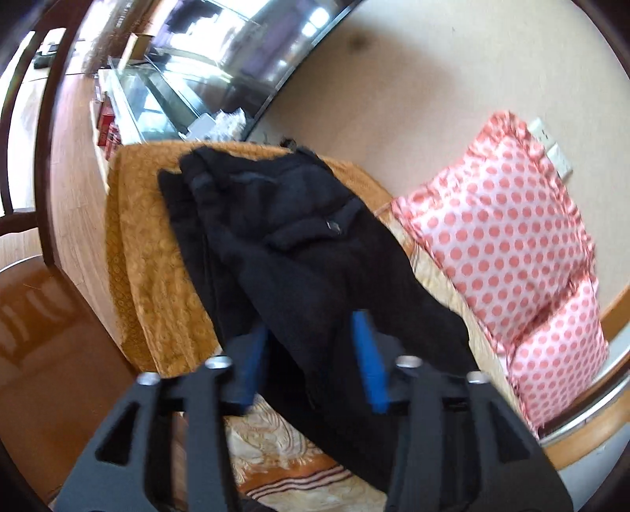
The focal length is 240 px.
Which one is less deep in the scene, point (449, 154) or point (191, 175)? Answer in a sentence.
Between point (449, 154) and point (191, 175), the one more in the foreground is point (191, 175).
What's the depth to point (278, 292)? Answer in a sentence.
The depth of point (278, 292) is 11.8 centimetres.
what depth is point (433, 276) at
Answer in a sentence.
The z-distance from the camera to point (433, 276) is 42.7 centimetres.
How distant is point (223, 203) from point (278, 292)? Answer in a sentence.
The vector from point (278, 292) to point (223, 203) has a length of 6.8 centimetres.
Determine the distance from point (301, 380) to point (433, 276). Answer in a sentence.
Point (301, 380) and point (433, 276) are 39.1 centimetres apart.
